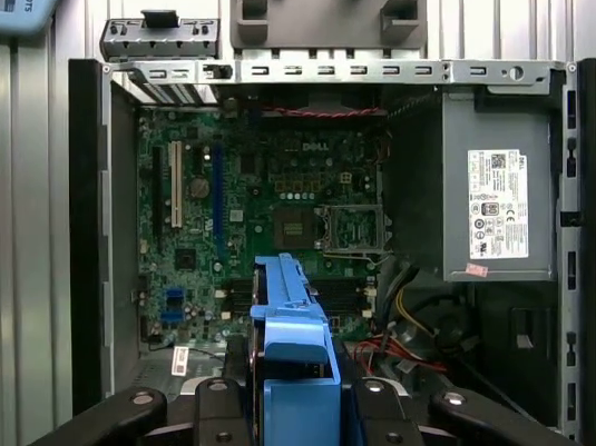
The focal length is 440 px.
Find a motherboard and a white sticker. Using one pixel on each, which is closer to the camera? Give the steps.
Motherboard: pixel (236, 189), depth ≈ 44.9 cm
White sticker: pixel (497, 170), depth ≈ 31.0 cm
Comparison: 31.0 < 44.9
Closer: white sticker
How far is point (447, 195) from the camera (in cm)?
31.0
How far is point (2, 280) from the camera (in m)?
0.466
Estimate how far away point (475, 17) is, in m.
0.468
